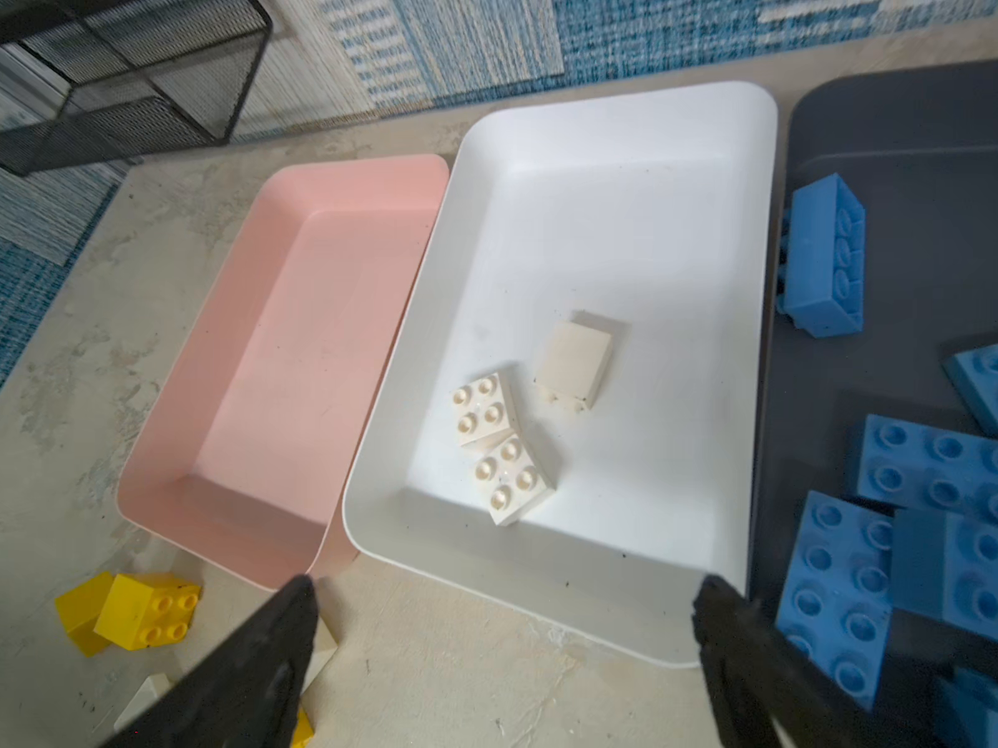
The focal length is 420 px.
To put the yellow lego seen at <149, 606> on the opposite side of the small white square brick seen at <515, 486> in the camera's view, should it be moved right or left?
right
In 'from the camera, the small white square brick seen at <515, 486> is on the ___ of the yellow lego seen at <149, 606>', which option is incorrect, left or right?
left
